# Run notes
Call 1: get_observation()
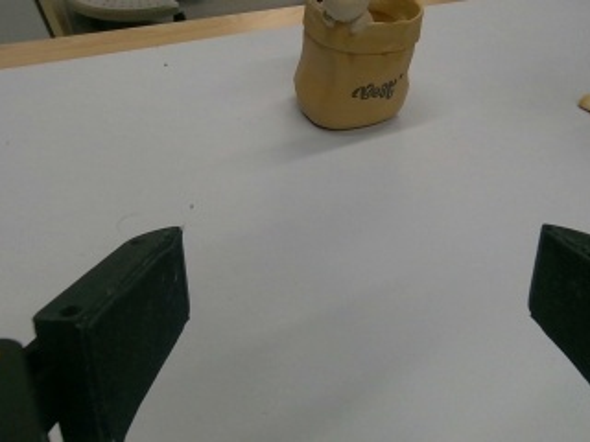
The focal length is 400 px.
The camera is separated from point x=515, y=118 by 0.313 meters.
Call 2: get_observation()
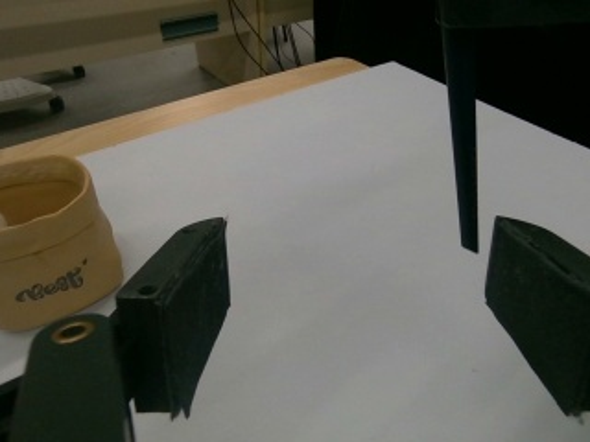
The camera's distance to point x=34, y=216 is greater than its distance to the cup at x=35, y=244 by 0.053 meters.
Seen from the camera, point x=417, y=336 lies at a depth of 0.242 meters.
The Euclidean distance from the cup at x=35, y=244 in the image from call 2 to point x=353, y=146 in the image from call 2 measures 0.283 meters.
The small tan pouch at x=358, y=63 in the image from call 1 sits 0.254 meters from the camera.
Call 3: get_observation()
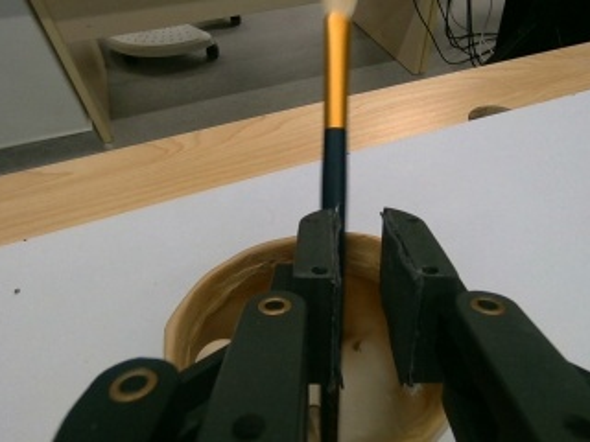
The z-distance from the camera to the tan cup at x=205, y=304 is 0.111 meters.
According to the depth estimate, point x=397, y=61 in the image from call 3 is 1.632 meters from the camera.
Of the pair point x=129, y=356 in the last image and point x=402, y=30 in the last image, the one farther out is point x=402, y=30 in the last image.
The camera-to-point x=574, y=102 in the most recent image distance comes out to 0.299 meters.
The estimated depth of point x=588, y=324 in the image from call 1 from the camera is 0.075 meters.
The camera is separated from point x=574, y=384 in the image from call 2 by 0.070 meters.
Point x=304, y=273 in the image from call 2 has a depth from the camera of 0.280 meters.
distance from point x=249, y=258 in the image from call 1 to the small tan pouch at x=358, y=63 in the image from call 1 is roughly 0.142 meters
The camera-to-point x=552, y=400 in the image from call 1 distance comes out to 0.168 meters.
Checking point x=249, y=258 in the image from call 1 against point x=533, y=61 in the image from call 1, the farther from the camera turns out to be point x=533, y=61 in the image from call 1.
